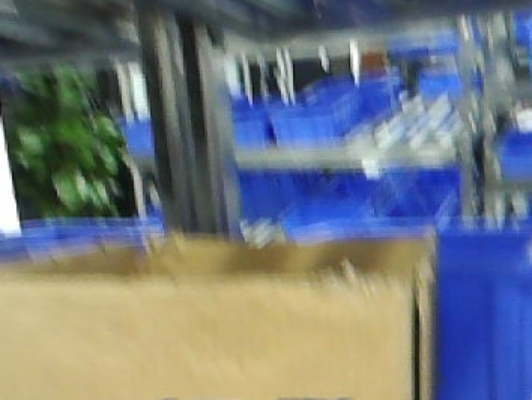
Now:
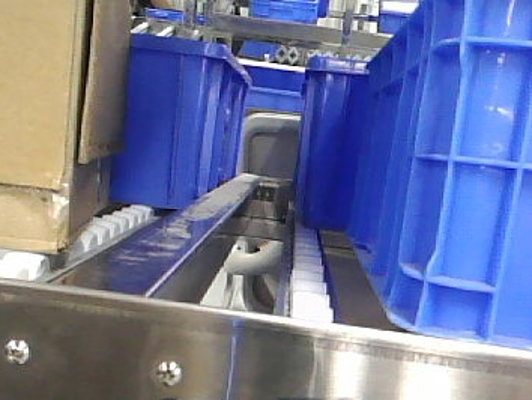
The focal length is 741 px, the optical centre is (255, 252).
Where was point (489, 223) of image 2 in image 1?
out of view
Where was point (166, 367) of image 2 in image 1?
out of view
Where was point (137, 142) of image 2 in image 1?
[454, 372]
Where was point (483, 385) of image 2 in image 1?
out of view
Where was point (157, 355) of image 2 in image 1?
out of view
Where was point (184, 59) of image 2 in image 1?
[495, 289]
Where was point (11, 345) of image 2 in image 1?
out of view
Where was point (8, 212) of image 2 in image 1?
out of view
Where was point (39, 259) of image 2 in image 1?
out of view
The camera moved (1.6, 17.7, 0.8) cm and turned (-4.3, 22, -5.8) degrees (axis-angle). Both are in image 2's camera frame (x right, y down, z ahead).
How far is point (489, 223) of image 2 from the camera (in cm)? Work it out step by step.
Match in image 1: out of view, so can't triangulate
Depth ≈ 33.2 cm
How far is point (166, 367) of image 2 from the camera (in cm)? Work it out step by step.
Match in image 1: out of view, so can't triangulate
Depth ≈ 27.7 cm
